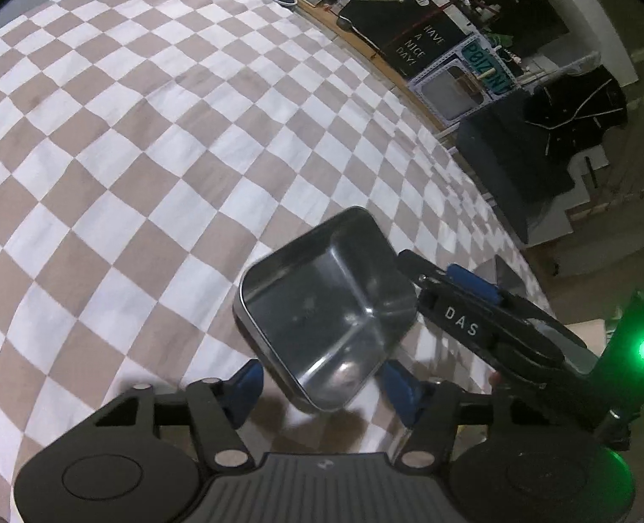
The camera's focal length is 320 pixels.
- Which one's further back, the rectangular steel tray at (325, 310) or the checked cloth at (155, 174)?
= rectangular steel tray
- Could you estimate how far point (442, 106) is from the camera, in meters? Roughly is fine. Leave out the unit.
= 1.69
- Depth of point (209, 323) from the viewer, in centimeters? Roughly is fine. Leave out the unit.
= 20
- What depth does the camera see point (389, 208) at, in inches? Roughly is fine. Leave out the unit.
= 13
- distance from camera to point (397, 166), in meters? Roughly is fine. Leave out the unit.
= 0.38
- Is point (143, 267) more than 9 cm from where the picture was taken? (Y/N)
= Y
